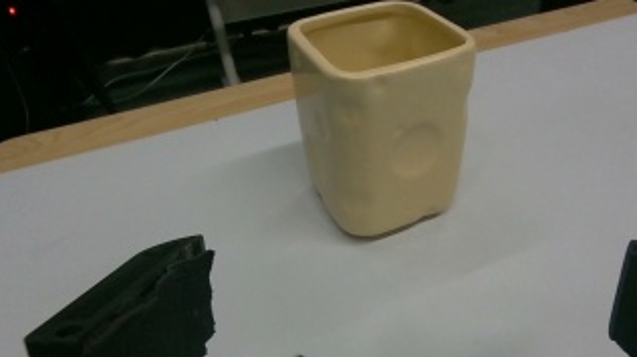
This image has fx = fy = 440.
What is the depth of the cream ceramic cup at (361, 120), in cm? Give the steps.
Real size ≈ 9.7 cm
Edges: (300, 129), (464, 106)
Size in the image = sqrt((464 - 300)^2 + (129 - 106)^2) = 166 px
Depth = focal length * real size / size in the image = 440 * 9.7 / 166 = 25.7 cm
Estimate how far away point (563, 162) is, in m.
0.328
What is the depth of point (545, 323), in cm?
23.3
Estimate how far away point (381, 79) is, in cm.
19.9
